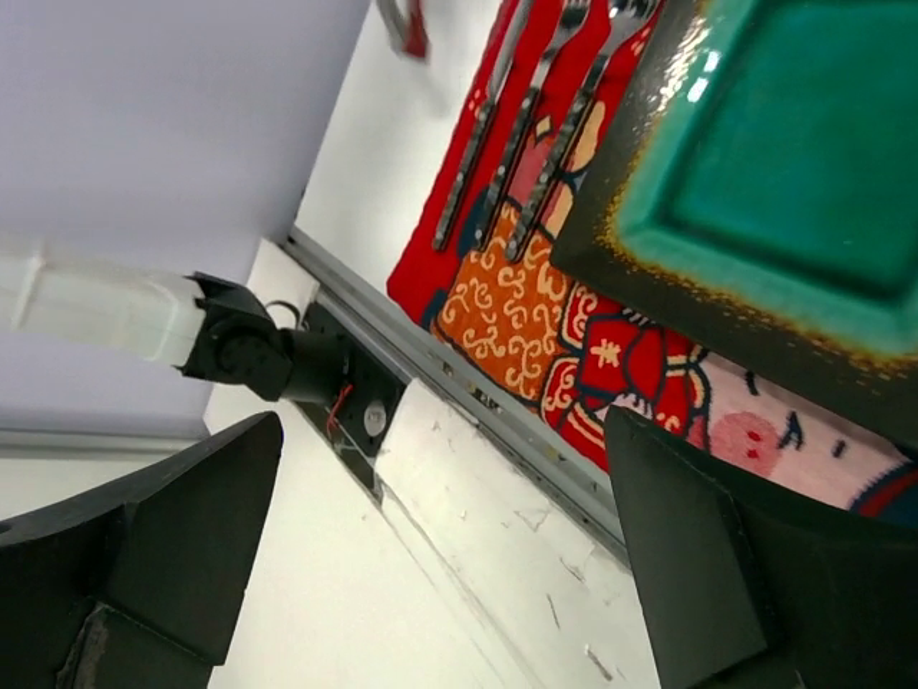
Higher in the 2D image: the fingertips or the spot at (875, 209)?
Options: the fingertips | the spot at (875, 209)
the spot at (875, 209)
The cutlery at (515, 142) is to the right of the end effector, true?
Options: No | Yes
Yes
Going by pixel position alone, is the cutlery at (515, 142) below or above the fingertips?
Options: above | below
above
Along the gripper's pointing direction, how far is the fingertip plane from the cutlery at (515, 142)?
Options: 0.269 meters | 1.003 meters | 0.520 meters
0.269 meters
